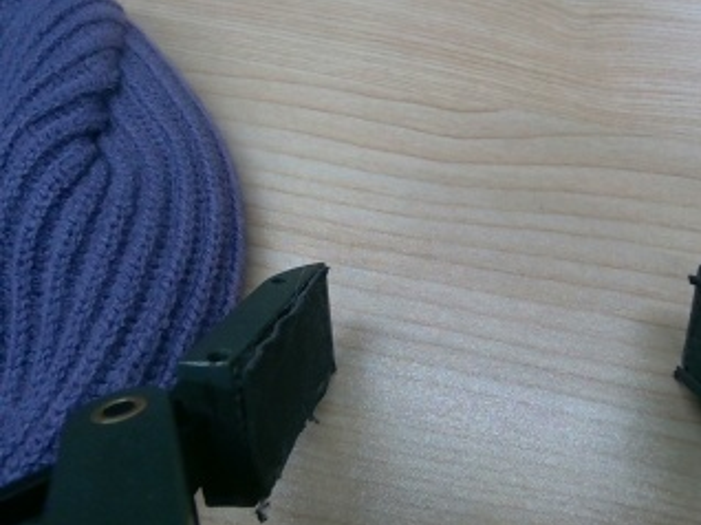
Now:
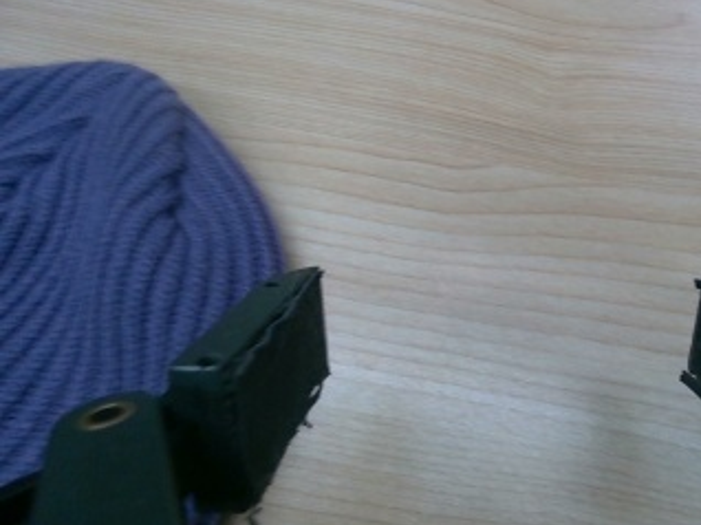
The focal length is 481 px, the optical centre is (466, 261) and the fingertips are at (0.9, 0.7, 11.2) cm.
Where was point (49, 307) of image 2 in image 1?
out of view
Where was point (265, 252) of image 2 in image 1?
[213, 194]
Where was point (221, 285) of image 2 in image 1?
[152, 228]
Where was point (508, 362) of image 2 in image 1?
[516, 342]
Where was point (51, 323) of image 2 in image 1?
out of view
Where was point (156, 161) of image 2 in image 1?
[78, 75]
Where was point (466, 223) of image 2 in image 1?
[469, 174]
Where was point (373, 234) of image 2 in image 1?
[355, 184]
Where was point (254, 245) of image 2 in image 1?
[200, 186]
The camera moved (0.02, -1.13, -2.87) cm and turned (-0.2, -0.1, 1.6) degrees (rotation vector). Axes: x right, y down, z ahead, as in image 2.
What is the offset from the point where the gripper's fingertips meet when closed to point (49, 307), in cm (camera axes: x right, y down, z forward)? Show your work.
In image 1: out of view, so can't triangulate
Estimated depth ≈ 12.3 cm
Right of the camera = (x − centre x) × depth ÷ focal length = (49 − 466) × 12.3 ÷ 481 = -10.7 cm
Down from the camera = (y − centre y) × depth ÷ focal length = (307 − 261) × 12.3 ÷ 481 = 1.2 cm
From the fingertips = (right, down, depth) − fingertips = (-10.7, 1.2, 12.3) − (0.9, 0.7, 11.2) = (-11.6, 0.5, 1.1) cm
Would the fingertips close on that exact spot? no
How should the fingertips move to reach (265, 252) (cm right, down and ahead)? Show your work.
In image 1: (213, 194)
Lens distortion: small
Without the rotation = (213, 194) rotated by (0.2, 0.1, -1.6) degrees = (212, 199)
Parallax in x = 212 − 265 = -53 px
Pixels from centre = 212 − 466 = -254 px
Depth = (focal length × move right − pixels from centre × move ahead) ÷ parallax = (481 × 0.02 − (-254) × (-2.87)) ÷ (-53) = (9.62 − 728.98) ÷ (-53) = -719.36 ÷ (-53) = 13.6 cm
Right of the camera = (x − centre x) × depth ÷ focal length = (265 − 466) × 13.6 ÷ 481 = -5.7 cm
Down from the camera = (y − centre y) × depth ÷ focal length = (252 − 261) × 13.6 ÷ 481 = -0.3 cm
From the fingertips = (right, down, depth) − fingertips = (-5.7, -0.3, 13.6) − (0.9, 0.7, 11.2) = (-6.6, -1.0, 2.4) cm
Would the fingertips close on that exact spot? no
